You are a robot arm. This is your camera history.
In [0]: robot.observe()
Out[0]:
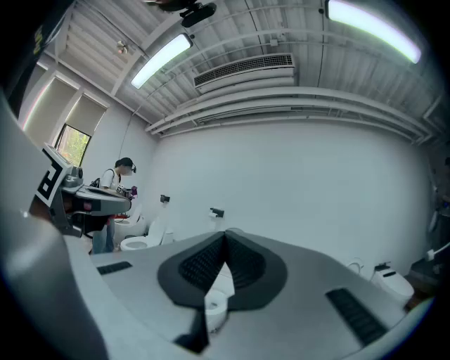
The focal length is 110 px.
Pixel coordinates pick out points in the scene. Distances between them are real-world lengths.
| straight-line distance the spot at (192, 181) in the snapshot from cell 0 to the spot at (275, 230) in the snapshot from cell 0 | 1.4 m |
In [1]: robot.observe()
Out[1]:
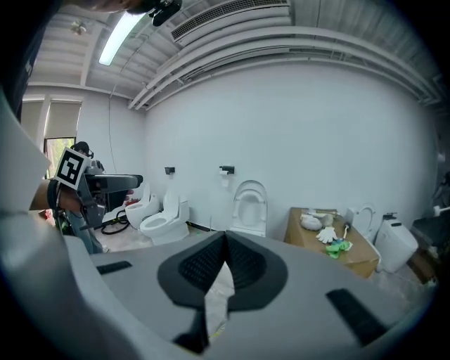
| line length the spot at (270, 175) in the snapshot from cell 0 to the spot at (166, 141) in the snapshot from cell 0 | 2.6 m |
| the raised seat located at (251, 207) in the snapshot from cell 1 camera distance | 1.1 m |
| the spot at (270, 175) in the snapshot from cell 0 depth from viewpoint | 1.3 m |
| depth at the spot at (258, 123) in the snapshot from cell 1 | 1.1 m |
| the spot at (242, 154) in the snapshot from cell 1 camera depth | 1.3 m |
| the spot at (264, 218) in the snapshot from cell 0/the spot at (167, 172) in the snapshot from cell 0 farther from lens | the spot at (167, 172) in the snapshot from cell 0 |
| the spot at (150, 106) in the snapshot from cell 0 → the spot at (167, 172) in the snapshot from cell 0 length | 1.6 m |
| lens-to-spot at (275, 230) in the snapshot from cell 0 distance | 1.0 m |
